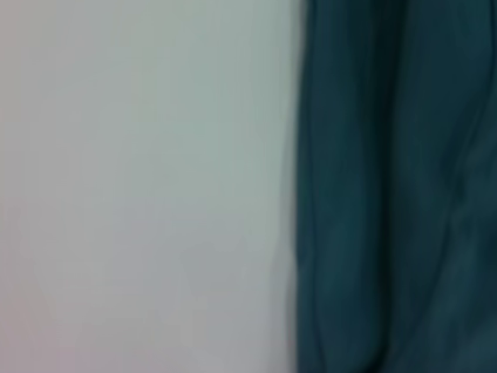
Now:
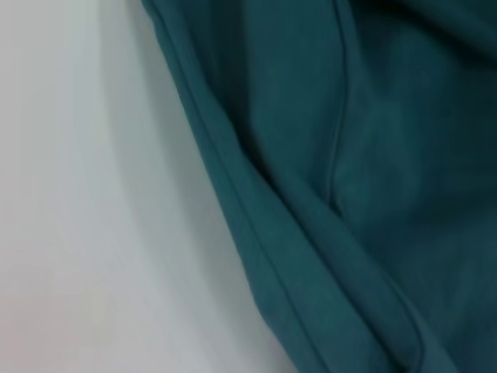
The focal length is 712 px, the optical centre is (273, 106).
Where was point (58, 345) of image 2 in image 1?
[223, 254]
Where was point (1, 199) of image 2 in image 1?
[191, 118]
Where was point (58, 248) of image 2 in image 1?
[231, 171]
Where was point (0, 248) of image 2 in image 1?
[186, 159]
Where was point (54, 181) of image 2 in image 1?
[233, 113]
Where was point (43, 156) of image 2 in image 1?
[227, 90]
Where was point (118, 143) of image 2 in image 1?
[288, 95]
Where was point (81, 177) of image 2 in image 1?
[255, 116]
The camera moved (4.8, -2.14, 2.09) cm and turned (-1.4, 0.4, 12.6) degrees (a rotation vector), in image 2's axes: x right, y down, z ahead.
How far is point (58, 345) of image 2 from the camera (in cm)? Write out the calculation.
Match in image 1: (223, 254)
Lens distortion: small
Corrected for the turn = (223, 254) rotated by (1.4, -0.4, -12.6) degrees = (250, 244)
Disparity in x = 250 − 58 = 192 px
Pixels from centre = 250 − 273 = -23 px
Depth = (focal length × move right − pixels from centre × move ahead) / disparity = (712 × 4.8 − (-23) × 2.09) / 192 = (3417.6 − (-48.07)) / 192 = 3465.67 / 192 = 18.1 cm
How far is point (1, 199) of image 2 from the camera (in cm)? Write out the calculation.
Match in image 1: (191, 118)
Lens distortion: small
Corrected for the turn = (191, 118) rotated by (1.4, -0.4, -12.6) degrees = (189, 119)
Disparity in x = 189 − 1 = 188 px
Pixels from centre = 189 − 273 = -84 px
Depth = (focal length × move right − pixels from centre × move ahead) / disparity = (712 × 4.8 − (-84) × 2.09) / 188 = (3417.6 − (-175.56)) / 188 = 3593.16 / 188 = 19.1 cm
